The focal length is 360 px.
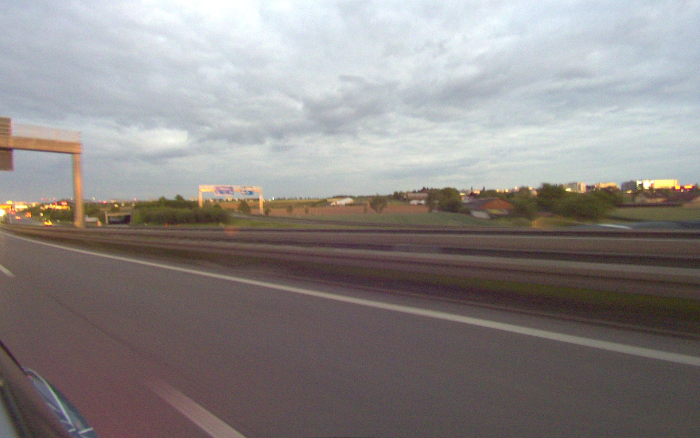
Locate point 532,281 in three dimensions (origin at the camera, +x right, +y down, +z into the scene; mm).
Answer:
(2967, 977, 5732)

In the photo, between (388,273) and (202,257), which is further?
(202,257)

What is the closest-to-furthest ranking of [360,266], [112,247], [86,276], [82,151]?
[360,266], [86,276], [112,247], [82,151]

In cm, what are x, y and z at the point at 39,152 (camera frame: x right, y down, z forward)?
(-2551, -527, 3042)

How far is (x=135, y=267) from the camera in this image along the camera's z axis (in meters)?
13.1

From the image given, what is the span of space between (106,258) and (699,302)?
20.1 metres

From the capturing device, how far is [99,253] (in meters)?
20.5

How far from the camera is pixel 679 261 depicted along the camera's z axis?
6.88m

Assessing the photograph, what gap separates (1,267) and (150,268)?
18.8 ft

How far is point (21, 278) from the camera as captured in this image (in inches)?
406

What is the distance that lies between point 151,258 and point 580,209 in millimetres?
86149

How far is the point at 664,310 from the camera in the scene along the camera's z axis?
5.22 meters

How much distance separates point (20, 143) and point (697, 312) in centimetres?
4030

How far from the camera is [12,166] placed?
1188 inches

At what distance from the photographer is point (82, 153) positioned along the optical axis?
32605 mm

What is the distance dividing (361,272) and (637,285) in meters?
5.87

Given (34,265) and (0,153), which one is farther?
(0,153)

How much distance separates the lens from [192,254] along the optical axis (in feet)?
50.4

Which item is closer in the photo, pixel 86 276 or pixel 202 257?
pixel 86 276

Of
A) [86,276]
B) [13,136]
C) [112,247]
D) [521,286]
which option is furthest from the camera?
[13,136]

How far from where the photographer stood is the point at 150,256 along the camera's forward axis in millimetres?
17353

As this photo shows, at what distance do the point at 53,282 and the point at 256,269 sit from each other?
5.29m

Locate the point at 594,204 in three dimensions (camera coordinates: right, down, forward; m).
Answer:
(54.81, -2.76, 79.95)
